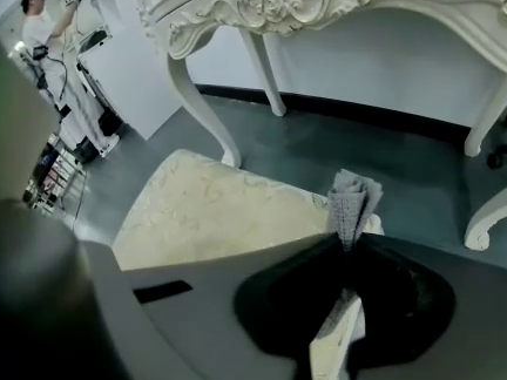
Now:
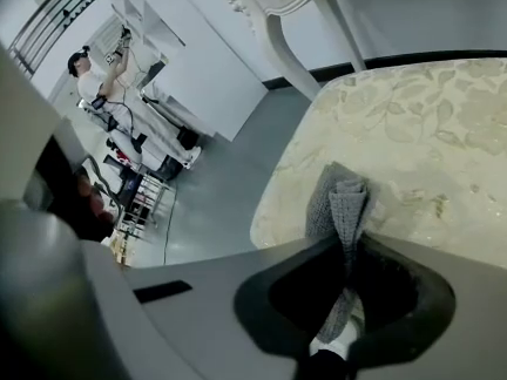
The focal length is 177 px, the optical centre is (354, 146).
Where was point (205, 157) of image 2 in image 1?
[122, 149]
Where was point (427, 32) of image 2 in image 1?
[341, 81]
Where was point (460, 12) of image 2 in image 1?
[373, 70]
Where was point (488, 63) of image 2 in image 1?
[252, 193]
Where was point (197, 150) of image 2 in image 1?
[115, 139]
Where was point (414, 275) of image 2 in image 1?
on the gripper
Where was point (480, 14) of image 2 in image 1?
[392, 76]
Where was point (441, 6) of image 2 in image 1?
[357, 61]
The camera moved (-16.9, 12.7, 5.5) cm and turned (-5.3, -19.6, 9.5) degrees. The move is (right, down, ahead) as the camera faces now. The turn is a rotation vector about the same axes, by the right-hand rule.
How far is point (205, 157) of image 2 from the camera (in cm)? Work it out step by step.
In image 1: (122, 149)
Lens distortion: too large to triangulate
Depth ~ 147.5 cm
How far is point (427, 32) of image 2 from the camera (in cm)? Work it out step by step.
In image 1: (341, 81)
Lens distortion: too large to triangulate
Depth ~ 64.4 cm
